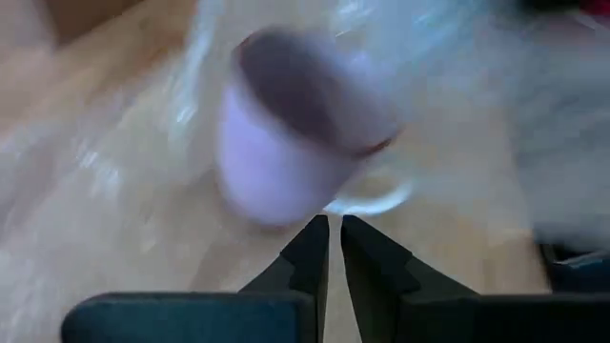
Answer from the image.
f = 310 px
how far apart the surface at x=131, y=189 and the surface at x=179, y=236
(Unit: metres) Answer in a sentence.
In the real scene, the surface at x=131, y=189 and the surface at x=179, y=236 are separated by 0.045 metres, point to point.

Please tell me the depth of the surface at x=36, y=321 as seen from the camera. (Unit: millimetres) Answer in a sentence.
Measured from the camera, the surface at x=36, y=321 is 145 millimetres away.

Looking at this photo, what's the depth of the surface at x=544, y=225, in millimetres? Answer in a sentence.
The range from the camera to the surface at x=544, y=225 is 328 millimetres.

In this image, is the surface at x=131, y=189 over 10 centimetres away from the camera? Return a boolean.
True

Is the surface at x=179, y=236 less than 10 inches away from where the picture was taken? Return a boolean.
True

